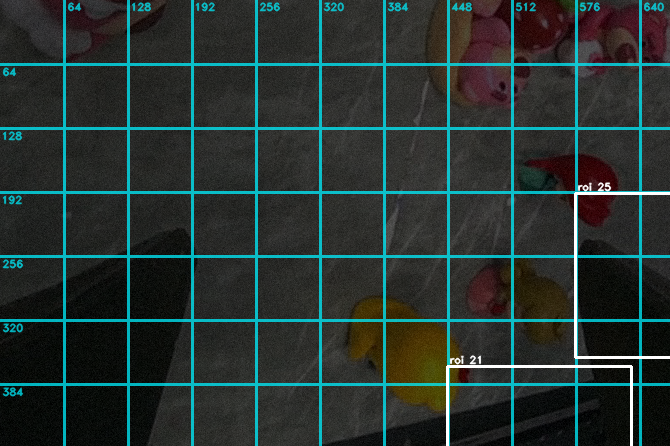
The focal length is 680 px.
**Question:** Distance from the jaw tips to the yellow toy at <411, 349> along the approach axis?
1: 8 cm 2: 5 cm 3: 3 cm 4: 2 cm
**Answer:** 2: 5 cm

